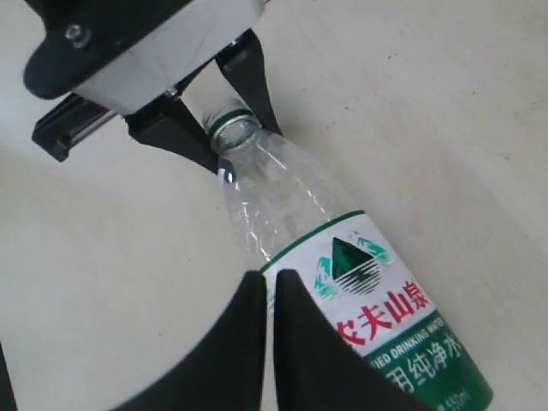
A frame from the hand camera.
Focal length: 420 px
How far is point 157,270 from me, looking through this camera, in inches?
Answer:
11.1 in
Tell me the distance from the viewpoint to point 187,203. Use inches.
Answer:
11.2 in
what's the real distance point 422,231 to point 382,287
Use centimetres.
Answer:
7.2 cm
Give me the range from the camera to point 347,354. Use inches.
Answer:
3.0 in
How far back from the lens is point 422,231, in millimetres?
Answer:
226 mm
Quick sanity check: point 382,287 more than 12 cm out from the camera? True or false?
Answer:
true
